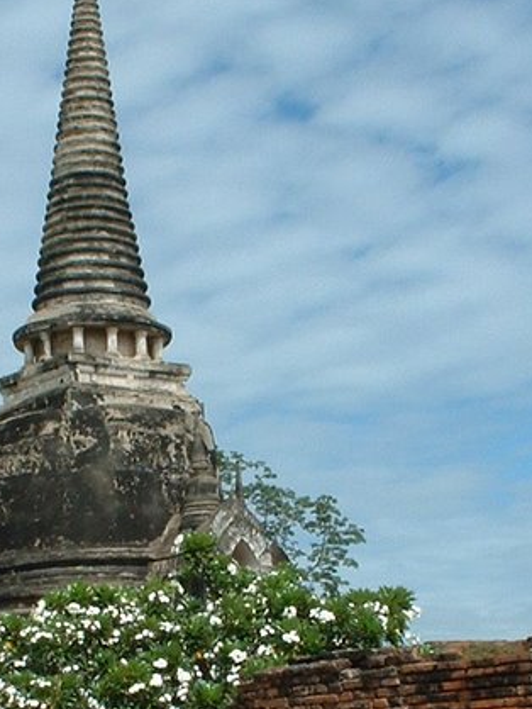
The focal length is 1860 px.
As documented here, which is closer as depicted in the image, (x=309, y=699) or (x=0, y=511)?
(x=309, y=699)

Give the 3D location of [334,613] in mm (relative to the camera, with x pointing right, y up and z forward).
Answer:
(718, -2689, 19276)

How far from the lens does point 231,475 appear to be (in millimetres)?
51534

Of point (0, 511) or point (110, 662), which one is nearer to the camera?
point (110, 662)

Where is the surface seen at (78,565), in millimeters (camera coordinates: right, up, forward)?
(-3451, -3884, 34021)

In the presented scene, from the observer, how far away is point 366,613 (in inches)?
758

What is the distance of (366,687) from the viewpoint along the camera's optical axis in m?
10.0

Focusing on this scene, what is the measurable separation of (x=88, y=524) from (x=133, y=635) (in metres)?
15.9

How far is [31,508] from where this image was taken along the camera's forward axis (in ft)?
116

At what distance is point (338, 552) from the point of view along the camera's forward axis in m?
48.3

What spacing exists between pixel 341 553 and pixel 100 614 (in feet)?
96.2

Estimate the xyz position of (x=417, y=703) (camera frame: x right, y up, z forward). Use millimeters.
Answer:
(800, -1829, 9710)

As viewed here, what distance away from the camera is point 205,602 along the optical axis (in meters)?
20.1

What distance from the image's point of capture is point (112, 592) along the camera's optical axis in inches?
791

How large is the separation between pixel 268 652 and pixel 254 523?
53.6ft

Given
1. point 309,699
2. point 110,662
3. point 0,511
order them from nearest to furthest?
point 309,699 → point 110,662 → point 0,511

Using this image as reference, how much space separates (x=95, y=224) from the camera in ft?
125

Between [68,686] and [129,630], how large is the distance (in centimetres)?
99

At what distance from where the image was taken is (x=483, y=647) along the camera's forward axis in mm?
9695

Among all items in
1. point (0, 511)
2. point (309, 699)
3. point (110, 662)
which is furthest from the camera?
point (0, 511)

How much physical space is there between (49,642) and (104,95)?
73.3 feet

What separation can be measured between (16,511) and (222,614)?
56.7 feet

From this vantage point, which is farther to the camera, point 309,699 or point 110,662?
point 110,662
